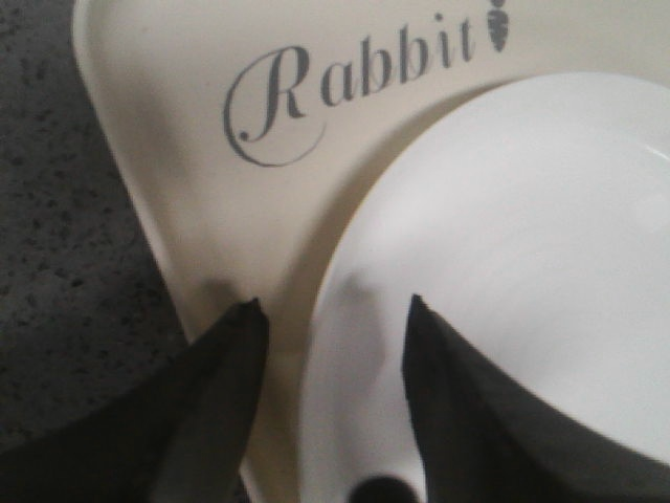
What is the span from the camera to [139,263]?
0.432 ft

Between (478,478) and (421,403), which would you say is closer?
(478,478)

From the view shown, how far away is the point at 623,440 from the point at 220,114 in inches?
6.09

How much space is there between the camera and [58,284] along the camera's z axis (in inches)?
4.96

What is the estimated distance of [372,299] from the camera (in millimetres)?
141

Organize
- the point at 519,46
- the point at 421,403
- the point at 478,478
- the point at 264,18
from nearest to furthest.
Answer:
1. the point at 478,478
2. the point at 421,403
3. the point at 264,18
4. the point at 519,46

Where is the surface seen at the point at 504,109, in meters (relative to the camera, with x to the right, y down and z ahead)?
(0.049, -0.035, 0.150)

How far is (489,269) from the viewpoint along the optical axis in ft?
0.507

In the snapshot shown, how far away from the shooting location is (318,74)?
0.489 feet

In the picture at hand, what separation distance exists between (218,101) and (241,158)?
0.017 meters

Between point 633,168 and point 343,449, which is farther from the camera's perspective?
point 633,168

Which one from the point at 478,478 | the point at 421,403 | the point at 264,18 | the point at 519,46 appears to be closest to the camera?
the point at 478,478

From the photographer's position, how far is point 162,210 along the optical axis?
12.7cm

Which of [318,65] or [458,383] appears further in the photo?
[318,65]

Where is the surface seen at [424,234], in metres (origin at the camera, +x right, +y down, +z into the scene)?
(0.026, 0.002, 0.149)

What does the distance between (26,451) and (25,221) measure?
77 millimetres

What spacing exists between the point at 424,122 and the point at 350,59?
0.095 ft

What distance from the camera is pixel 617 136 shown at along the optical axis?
16.8cm

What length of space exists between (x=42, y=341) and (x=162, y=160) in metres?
0.052

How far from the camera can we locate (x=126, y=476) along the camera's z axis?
2.44 inches

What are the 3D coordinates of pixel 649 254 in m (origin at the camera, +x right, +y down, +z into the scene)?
(0.103, 0.008, 0.170)

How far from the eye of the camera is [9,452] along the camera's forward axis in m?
0.065
